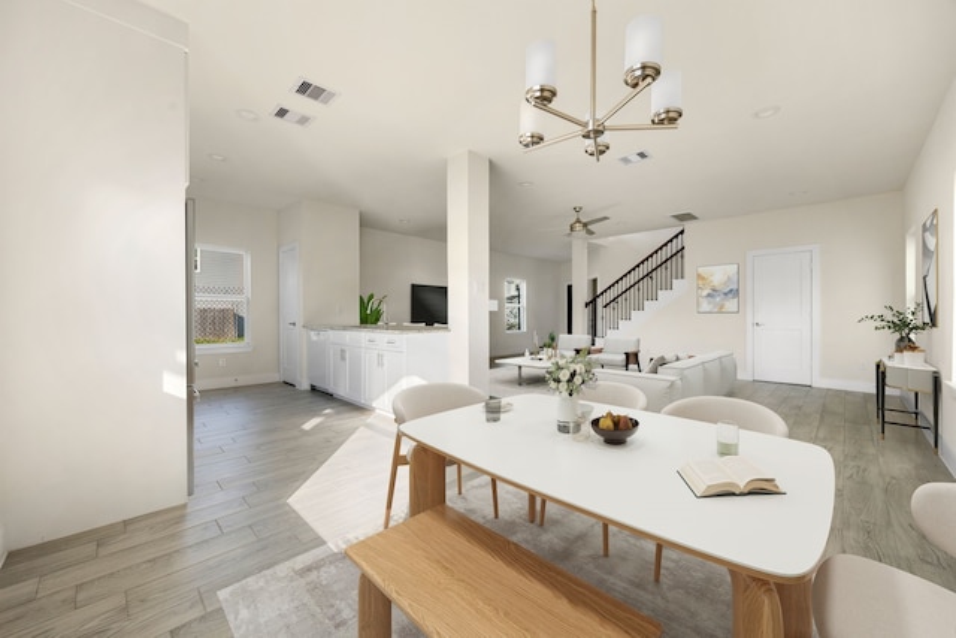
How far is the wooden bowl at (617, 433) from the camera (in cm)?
137.8
